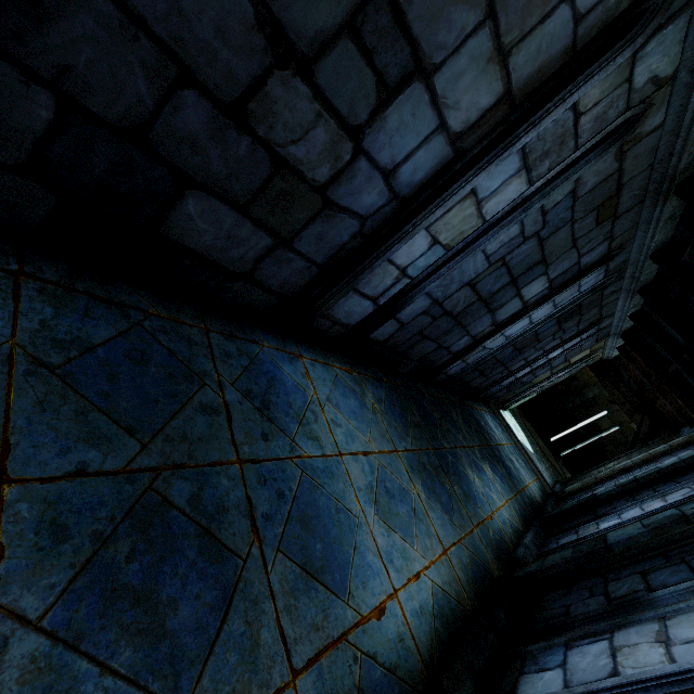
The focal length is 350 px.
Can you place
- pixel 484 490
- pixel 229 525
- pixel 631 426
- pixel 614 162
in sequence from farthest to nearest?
pixel 631 426 > pixel 484 490 > pixel 614 162 > pixel 229 525

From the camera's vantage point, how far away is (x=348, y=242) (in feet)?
9.67

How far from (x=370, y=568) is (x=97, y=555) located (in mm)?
1751

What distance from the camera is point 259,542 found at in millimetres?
1888

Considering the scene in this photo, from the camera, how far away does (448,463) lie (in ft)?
16.3

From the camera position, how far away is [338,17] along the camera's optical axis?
1.69 m

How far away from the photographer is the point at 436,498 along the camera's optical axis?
396 cm

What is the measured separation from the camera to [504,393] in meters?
10.8

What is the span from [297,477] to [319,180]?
6.71 feet

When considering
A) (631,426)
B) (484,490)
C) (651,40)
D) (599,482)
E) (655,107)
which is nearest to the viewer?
(651,40)

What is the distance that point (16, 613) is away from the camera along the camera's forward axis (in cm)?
109

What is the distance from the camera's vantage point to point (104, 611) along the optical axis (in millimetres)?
1246

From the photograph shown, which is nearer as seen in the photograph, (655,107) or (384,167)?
(384,167)

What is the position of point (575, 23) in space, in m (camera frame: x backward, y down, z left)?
(-2.17, -2.03, -1.43)

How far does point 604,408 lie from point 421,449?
20.1 meters

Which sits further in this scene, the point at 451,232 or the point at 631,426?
the point at 631,426

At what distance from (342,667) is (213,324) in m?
2.29

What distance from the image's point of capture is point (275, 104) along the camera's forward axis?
1884mm

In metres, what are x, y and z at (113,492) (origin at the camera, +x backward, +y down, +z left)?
(-1.49, 0.63, 1.00)

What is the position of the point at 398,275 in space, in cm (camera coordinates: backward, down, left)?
(-362, -74, -54)

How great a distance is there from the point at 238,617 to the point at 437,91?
10.1 feet

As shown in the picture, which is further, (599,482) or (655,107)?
(599,482)

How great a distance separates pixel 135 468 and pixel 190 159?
5.42 ft
